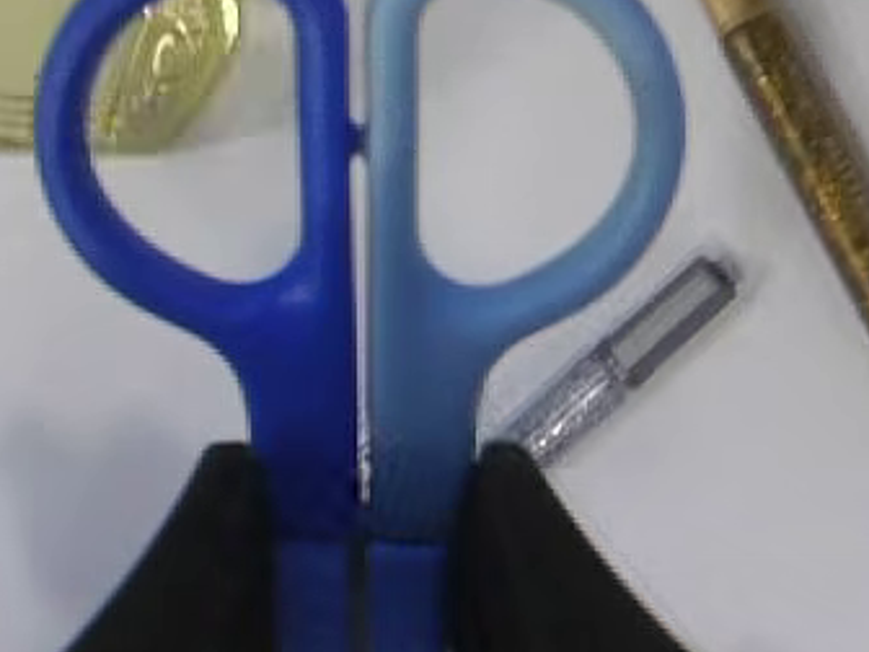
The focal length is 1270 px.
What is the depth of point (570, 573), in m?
0.092
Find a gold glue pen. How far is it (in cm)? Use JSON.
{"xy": [797, 112], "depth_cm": 27.8}
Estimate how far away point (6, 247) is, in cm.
40.3
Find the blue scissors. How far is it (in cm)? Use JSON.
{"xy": [360, 544], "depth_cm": 11.1}
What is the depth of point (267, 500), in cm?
10.7
